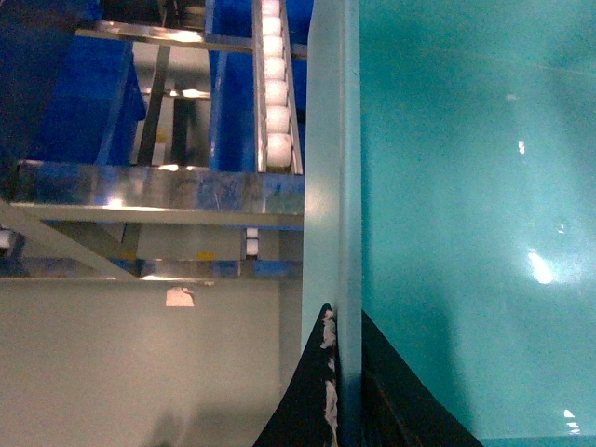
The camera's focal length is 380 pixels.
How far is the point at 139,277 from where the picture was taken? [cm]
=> That's 68.1 centimetres.
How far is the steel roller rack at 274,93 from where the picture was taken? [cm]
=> That's 36.8 centimetres.
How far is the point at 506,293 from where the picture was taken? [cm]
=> That's 19.8 centimetres.
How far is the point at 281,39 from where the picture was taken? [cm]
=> That's 41.1 centimetres.
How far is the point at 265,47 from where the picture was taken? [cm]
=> That's 40.1 centimetres.
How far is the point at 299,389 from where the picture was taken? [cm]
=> That's 6.7 centimetres.
